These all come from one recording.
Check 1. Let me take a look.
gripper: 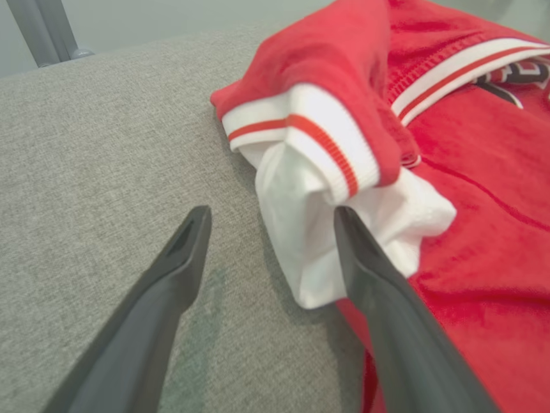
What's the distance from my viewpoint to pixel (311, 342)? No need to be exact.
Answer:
About 112mm.
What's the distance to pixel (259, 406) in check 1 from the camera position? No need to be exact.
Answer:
About 94mm.
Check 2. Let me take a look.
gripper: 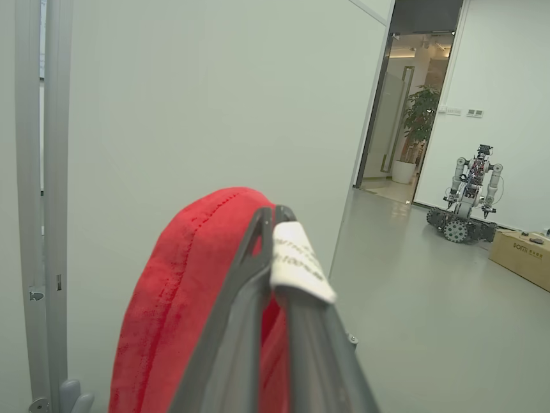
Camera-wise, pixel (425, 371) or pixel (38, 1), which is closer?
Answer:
Pixel (38, 1).
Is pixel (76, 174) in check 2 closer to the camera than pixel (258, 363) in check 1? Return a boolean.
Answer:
False
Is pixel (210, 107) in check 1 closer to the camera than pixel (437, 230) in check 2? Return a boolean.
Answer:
True
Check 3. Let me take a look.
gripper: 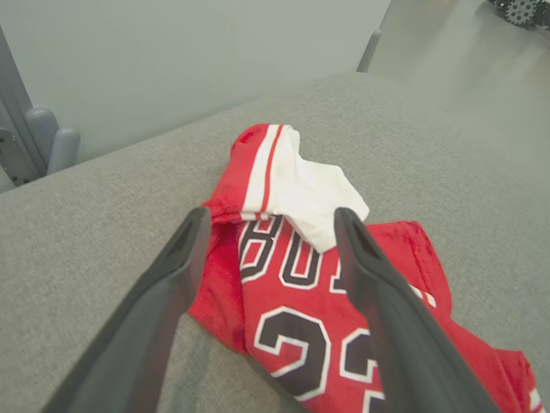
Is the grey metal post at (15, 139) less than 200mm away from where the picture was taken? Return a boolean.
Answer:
False
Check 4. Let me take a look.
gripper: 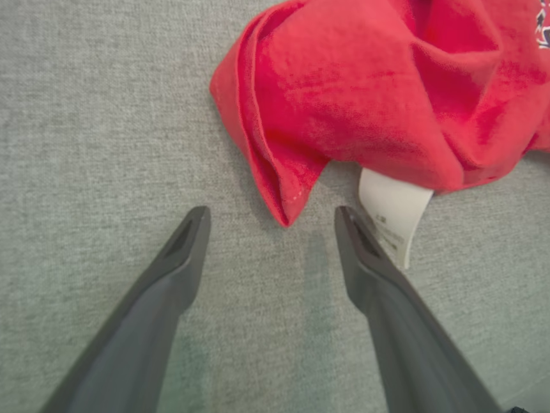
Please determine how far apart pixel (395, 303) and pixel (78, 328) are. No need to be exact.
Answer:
About 83mm.
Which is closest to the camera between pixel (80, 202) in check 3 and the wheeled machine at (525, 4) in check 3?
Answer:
Pixel (80, 202) in check 3.
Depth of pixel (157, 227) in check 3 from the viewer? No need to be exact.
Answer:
About 211mm.
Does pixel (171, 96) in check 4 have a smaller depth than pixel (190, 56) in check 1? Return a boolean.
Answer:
True
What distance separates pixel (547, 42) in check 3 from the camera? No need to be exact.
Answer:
About 2215mm.
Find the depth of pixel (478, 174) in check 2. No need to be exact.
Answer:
About 3045mm.
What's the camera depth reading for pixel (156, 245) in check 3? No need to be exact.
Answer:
About 202mm.
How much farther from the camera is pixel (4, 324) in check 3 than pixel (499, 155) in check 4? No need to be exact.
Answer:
32mm.
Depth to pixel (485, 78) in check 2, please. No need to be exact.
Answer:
About 3301mm.
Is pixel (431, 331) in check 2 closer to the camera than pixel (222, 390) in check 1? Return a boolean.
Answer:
False
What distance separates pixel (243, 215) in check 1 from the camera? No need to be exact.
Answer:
About 143mm.
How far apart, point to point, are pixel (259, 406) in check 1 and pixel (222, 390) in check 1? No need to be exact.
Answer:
About 12mm.
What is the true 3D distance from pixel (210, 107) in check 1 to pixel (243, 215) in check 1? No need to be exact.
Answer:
About 81mm.
